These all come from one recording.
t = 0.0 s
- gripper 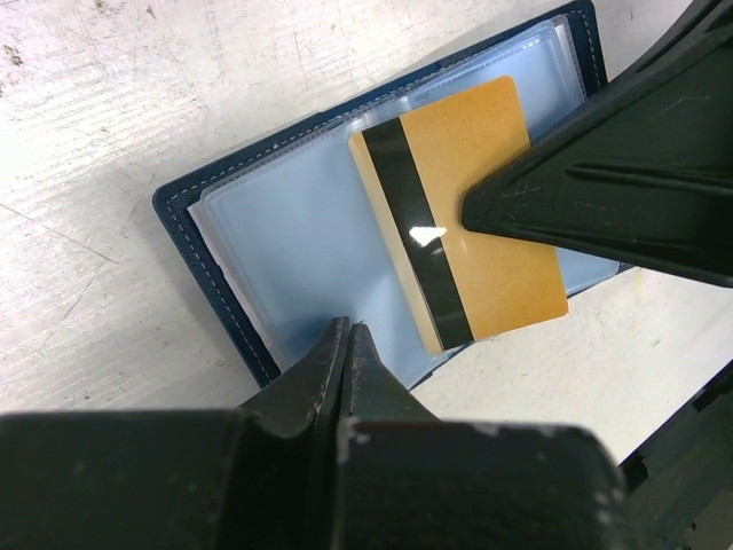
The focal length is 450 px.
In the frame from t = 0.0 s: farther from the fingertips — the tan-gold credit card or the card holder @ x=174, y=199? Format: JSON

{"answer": "card holder"}

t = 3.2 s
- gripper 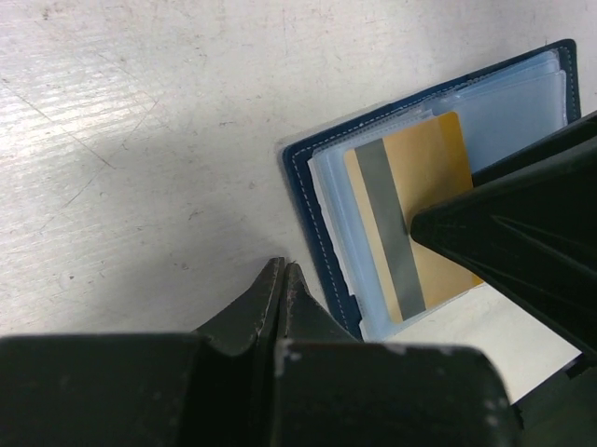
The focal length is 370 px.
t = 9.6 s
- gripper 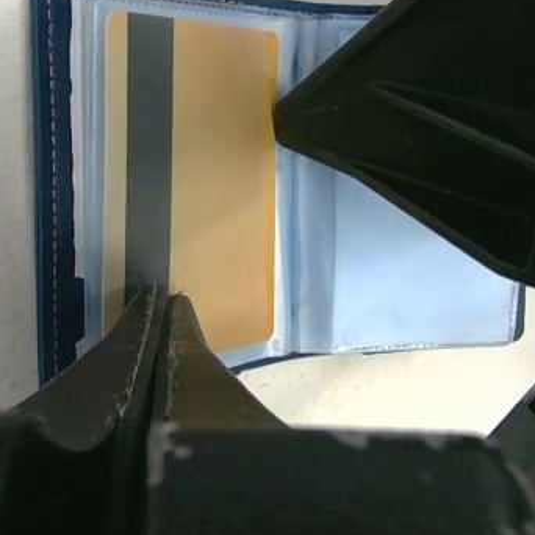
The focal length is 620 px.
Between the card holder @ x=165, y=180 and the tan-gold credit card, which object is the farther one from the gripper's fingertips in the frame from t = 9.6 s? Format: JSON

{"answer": "tan-gold credit card"}

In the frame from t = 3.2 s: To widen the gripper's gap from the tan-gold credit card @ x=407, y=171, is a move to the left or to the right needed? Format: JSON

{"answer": "left"}

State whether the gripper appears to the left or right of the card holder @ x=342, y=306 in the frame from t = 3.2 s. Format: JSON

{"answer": "left"}

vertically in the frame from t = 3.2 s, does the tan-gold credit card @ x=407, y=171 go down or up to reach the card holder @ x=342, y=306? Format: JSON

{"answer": "down"}

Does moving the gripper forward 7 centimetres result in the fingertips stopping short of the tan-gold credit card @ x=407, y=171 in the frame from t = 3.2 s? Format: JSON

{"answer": false}

